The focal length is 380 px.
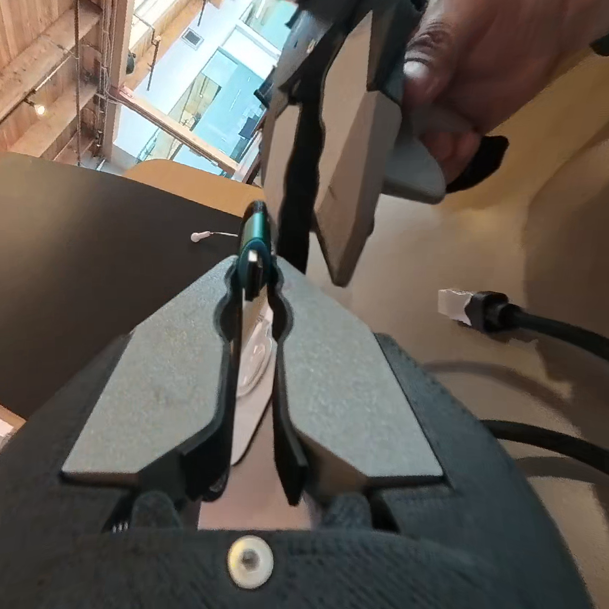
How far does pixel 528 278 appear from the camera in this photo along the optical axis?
0.227m

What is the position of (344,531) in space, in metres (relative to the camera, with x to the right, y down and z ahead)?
(0.005, 0.032, 0.055)

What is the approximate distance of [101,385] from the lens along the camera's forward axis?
0.249 feet

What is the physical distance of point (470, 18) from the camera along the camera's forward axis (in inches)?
6.78

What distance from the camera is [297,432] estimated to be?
7.2 cm

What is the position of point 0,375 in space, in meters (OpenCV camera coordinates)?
(-0.316, 0.074, 0.357)

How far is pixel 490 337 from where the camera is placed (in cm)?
22.8

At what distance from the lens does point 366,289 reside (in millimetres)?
374

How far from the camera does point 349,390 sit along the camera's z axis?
0.271ft

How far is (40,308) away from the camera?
38.7 cm

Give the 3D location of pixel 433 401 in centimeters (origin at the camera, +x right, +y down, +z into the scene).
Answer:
(2.5, 2.0, 8.2)

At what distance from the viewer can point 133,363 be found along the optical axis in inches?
3.23
